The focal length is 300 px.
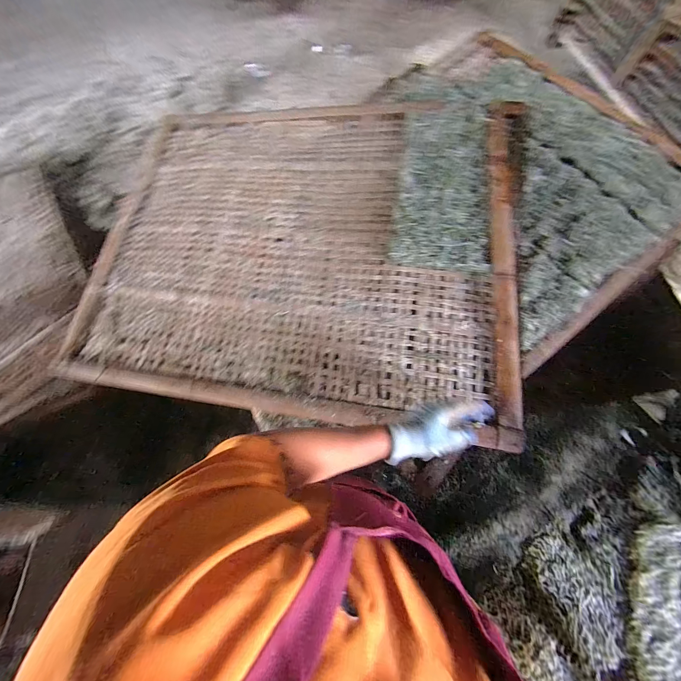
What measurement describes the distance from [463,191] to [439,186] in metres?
0.054

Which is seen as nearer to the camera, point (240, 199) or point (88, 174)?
point (240, 199)

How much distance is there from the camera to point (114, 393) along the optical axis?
47.28 inches

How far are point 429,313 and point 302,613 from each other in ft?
1.745

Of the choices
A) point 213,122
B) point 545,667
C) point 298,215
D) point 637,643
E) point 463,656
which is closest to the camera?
point 463,656

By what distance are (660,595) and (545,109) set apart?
41.71 inches

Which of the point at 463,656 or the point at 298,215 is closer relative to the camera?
the point at 463,656

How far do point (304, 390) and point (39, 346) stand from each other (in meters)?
1.372

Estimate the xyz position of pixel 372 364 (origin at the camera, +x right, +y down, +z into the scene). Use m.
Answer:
(0.063, 0.049, 0.597)

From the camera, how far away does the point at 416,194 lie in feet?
2.216

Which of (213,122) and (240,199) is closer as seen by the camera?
(240,199)

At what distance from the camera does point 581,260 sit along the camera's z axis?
655mm

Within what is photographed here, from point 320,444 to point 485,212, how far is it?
1.940ft

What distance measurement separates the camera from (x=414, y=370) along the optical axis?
0.582 metres

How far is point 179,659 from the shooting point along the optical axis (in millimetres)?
118

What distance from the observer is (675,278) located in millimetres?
1811

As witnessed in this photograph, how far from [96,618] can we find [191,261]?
0.719 metres

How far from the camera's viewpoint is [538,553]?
42.1 cm

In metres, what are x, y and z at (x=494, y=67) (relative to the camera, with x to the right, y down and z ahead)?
(0.452, -0.800, 0.883)

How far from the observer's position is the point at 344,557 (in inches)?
8.17

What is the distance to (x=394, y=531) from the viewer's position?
0.790 feet

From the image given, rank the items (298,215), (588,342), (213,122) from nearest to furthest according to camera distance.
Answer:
(298,215) < (213,122) < (588,342)

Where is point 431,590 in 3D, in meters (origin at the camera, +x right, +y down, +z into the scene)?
(0.079, 0.215, 0.259)
